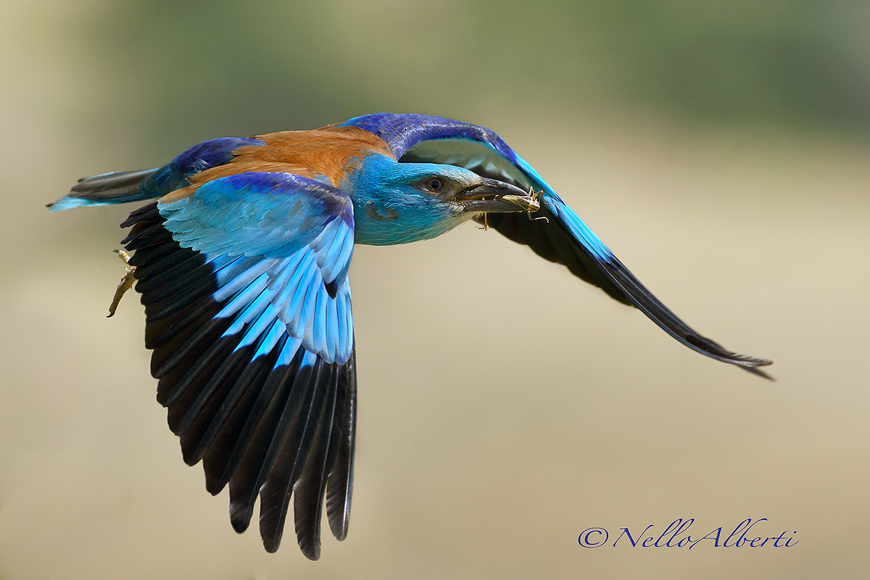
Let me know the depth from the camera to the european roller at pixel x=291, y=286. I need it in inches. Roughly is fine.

19 in.

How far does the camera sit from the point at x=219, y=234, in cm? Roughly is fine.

49 cm.

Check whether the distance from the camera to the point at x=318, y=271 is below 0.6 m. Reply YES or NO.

YES.

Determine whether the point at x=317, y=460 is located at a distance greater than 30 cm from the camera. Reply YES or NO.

YES.

